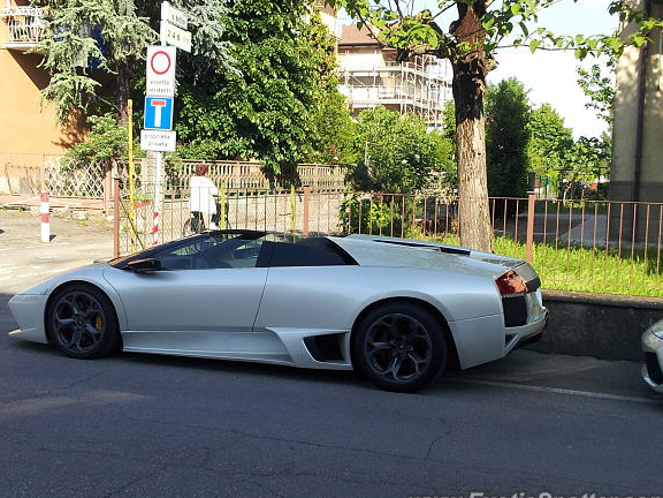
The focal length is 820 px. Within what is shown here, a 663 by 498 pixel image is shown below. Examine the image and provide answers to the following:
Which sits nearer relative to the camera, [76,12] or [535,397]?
[535,397]

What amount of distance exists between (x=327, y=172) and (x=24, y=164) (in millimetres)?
9544

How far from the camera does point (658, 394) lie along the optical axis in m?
6.57

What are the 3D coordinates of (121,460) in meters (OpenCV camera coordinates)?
(-1.18, 1.19, 4.55)

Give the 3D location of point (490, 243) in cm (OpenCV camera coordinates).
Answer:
(204, -7, 1049)

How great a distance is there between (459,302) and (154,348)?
2.64 m

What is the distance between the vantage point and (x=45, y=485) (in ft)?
13.6

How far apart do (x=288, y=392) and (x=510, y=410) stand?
1.65 m

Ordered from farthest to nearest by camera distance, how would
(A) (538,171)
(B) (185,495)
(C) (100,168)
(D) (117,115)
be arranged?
(A) (538,171), (D) (117,115), (C) (100,168), (B) (185,495)

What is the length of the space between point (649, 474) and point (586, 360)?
328 cm

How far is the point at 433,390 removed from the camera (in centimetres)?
647

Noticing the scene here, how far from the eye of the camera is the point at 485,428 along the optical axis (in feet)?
17.9

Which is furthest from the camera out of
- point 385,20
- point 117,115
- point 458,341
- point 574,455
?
point 117,115

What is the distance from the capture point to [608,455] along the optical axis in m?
4.95

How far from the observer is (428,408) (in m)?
5.90

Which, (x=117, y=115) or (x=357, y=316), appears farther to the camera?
(x=117, y=115)

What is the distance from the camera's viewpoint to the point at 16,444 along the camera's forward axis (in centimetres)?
477

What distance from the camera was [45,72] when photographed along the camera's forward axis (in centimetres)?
2764

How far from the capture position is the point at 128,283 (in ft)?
23.0

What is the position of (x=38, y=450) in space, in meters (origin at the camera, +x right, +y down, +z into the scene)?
(-1.70, 1.16, 4.68)

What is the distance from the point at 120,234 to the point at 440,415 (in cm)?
897

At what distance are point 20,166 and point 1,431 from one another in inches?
805

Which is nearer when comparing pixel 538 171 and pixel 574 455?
pixel 574 455
